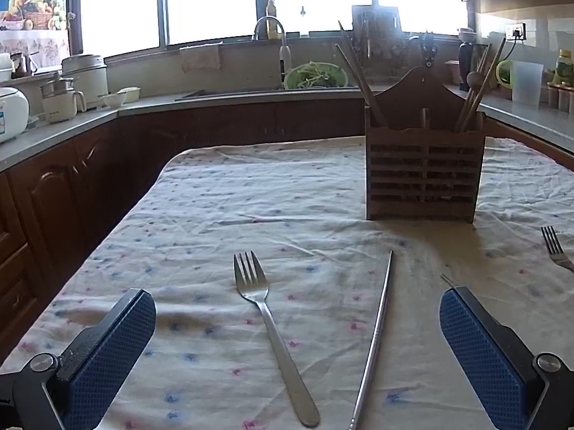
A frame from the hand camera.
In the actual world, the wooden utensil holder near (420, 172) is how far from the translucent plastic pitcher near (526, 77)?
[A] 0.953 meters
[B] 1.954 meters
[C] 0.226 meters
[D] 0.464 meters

[A]

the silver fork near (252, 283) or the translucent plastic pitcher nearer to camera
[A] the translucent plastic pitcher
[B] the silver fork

[B]

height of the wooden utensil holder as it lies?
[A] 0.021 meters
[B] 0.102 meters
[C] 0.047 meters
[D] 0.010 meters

[B]

